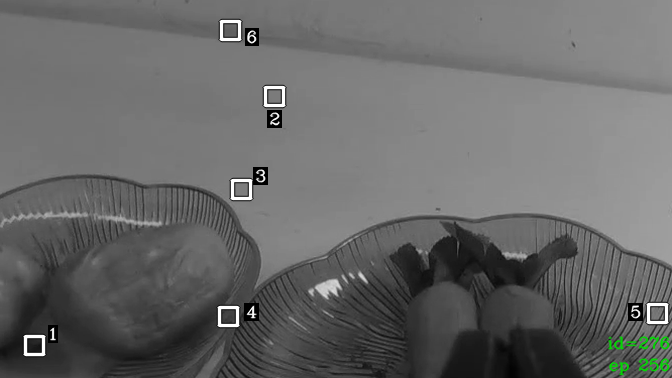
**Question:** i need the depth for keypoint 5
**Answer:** The camera is 18.9 in from keypoint 5.

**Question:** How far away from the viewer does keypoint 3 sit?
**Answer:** Around 27.4 in.

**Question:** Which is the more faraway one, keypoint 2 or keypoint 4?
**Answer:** Keypoint 2 is further.

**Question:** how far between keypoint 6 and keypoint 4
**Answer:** It comes to 20.6 in.

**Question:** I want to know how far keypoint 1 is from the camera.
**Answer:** The camera is 21.4 in from keypoint 1.

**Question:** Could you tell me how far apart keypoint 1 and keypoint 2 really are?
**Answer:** Somewhere around 14.3 in.

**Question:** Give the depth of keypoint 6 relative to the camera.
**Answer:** 38.2 in or so.

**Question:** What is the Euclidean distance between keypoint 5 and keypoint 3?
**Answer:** roughly 13.0 in

